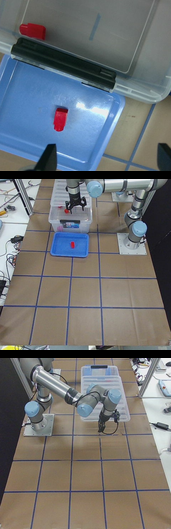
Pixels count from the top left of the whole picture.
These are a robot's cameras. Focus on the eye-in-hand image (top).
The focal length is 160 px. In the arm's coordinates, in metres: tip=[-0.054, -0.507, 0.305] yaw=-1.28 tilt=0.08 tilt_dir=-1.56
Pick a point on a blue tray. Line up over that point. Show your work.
Blue tray: at (23, 107)
Spot straight below the gripper: (90, 93)
Gap right in the image ~ -0.184 m
Gap up in the image ~ -0.035 m
Image right, in the arm's axes = (cos(yaw), sin(yaw)) = (cos(-1.28), sin(-1.28)) = (0.287, -0.958)
Image up, in the arm's axes = (-sin(yaw), cos(yaw)) = (0.958, 0.287)
Move = gap right * image right + gap up * image up = -0.184 * (0.287, -0.958) + (-0.035) * (0.958, 0.287) = (-0.086, 0.166) m
Goal = tip + move = (-0.054, -0.507) + (-0.086, 0.166) = (-0.140, -0.341) m
Length of the move = sqrt((-0.086)**2 + 0.166**2) = 0.187 m
Lined up to begin with (within 0.02 m)? 0.187 >= 0.02, so no
